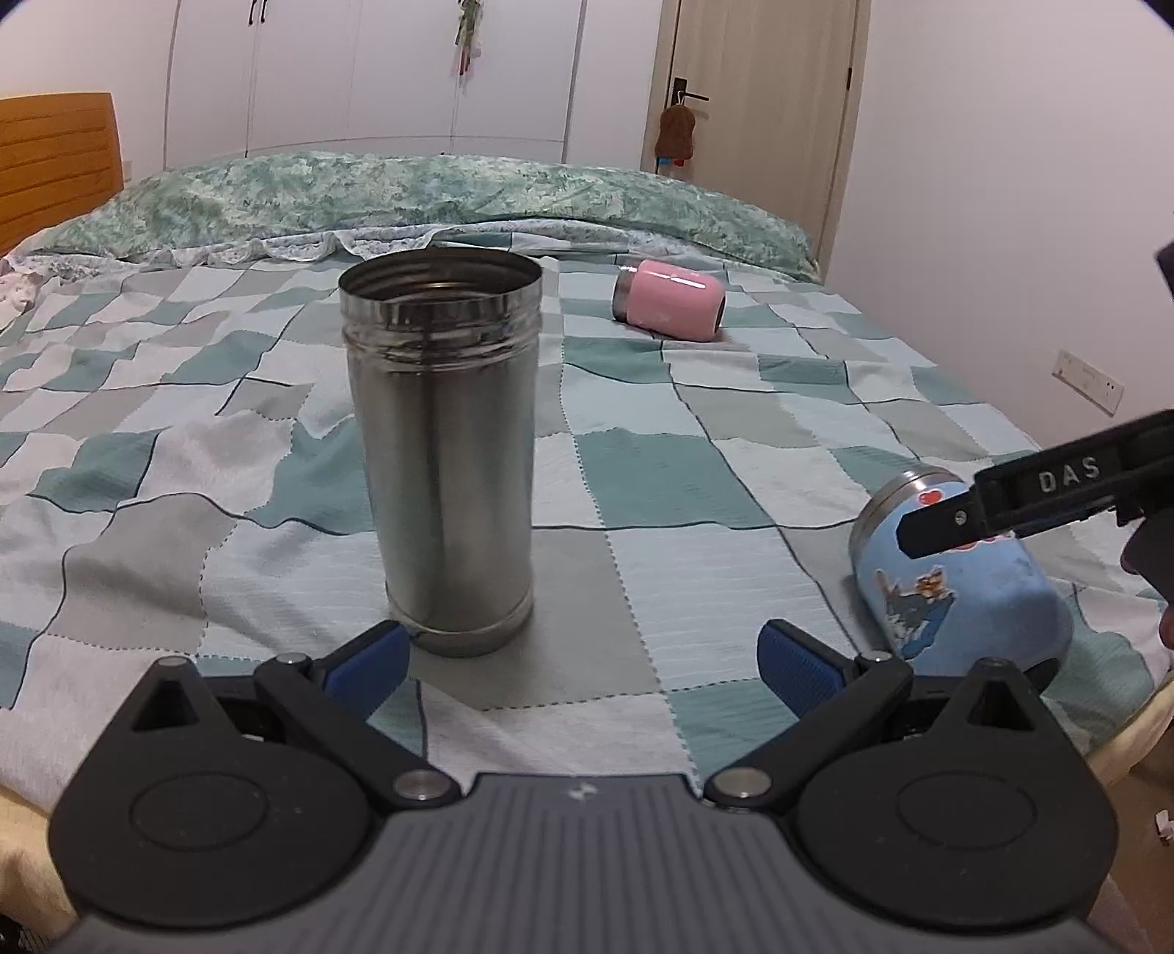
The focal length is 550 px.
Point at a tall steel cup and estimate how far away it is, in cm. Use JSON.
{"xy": [445, 448], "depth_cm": 15.6}
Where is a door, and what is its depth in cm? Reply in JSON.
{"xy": [756, 111], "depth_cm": 176.7}
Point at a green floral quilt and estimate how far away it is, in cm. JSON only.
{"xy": [441, 199], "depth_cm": 85.6}
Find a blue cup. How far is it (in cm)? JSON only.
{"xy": [962, 580], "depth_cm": 18.1}
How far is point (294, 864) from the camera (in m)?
0.043
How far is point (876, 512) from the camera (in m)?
0.243
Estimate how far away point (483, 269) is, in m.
0.162
